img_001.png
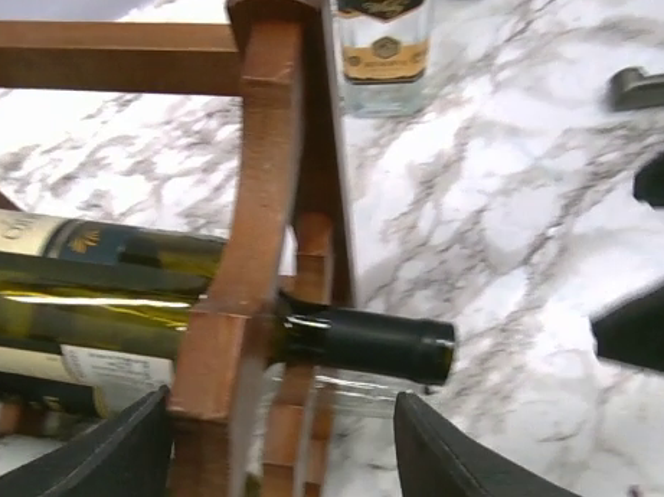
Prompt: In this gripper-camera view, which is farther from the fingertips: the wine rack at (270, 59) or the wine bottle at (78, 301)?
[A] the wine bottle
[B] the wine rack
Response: A

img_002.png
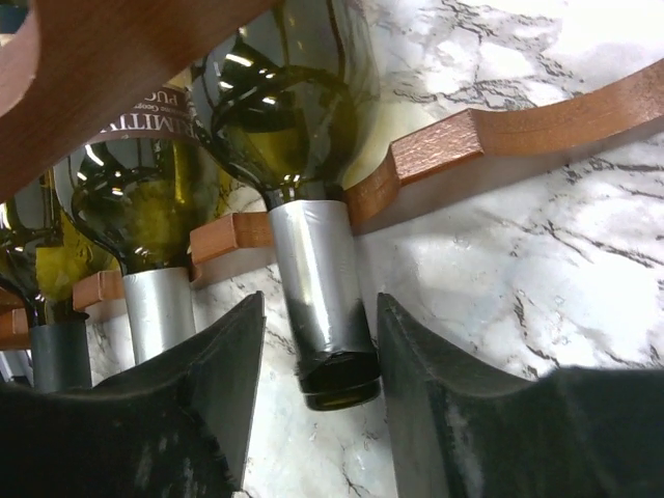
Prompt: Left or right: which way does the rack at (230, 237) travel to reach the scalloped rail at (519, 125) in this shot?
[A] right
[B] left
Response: A

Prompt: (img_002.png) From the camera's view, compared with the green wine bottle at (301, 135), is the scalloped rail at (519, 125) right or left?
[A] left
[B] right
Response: B

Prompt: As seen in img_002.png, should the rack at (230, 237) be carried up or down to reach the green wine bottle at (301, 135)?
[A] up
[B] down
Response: A

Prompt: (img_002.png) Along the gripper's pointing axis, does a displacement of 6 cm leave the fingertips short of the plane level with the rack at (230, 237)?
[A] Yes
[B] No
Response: B

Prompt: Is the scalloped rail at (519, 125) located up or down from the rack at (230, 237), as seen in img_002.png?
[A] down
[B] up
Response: B

